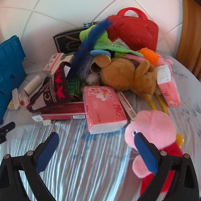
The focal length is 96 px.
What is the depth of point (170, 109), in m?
0.26
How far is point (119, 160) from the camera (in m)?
0.20
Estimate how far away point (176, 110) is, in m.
0.25
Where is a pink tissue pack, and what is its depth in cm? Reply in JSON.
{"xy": [104, 107], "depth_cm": 21.4}
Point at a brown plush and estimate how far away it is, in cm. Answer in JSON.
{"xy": [126, 74], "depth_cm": 23.3}
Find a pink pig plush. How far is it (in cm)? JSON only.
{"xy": [154, 131], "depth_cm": 14.2}
